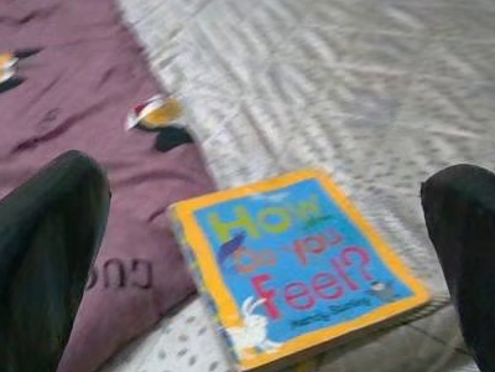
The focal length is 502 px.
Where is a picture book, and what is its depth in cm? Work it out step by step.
Pixel: (295, 262)
Endpoints: (201, 292), (373, 227)
Size in the image = √((373 - 201)² + (292 - 227)²) = 184 px
True size ≈ 16.7 cm
Depth = focal length × true size / size in the image = 502 × 16.7 / 184 = 45.6 cm
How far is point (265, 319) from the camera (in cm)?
38.4
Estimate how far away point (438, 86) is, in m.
0.603
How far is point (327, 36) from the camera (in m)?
0.726
